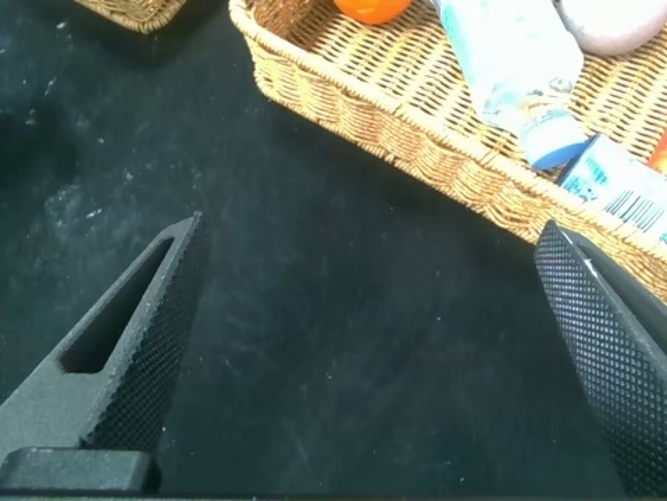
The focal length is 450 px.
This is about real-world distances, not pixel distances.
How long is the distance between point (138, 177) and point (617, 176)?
30.7 centimetres

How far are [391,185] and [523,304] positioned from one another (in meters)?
0.114

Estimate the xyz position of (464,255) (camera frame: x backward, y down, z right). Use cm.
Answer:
(-29.0, 0.3, 8.5)

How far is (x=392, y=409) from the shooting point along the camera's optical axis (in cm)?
26.6

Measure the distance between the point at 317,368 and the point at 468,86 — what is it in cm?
20.4

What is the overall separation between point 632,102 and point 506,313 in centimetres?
17.4

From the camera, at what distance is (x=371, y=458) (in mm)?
259

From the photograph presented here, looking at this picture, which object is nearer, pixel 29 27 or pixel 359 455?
pixel 359 455

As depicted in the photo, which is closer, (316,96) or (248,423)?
(248,423)

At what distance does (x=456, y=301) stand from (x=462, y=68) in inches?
6.10

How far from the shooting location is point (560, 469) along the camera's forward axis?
248mm

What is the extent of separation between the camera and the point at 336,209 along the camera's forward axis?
30.7 cm

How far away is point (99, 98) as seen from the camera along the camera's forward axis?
351mm

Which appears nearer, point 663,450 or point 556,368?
point 663,450

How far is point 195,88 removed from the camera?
13.64 inches

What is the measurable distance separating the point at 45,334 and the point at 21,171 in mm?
128

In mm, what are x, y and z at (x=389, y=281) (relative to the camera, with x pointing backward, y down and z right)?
(-289, 20, 36)

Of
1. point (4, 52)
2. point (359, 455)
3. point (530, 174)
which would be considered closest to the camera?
point (530, 174)

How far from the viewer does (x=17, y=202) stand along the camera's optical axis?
331 millimetres

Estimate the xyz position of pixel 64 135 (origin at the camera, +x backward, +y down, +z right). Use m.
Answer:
(-0.344, -0.087, -0.205)

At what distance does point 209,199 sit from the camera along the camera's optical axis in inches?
12.53

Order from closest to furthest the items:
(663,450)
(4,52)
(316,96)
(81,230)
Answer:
(663,450), (316,96), (81,230), (4,52)

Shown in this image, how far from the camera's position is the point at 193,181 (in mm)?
323
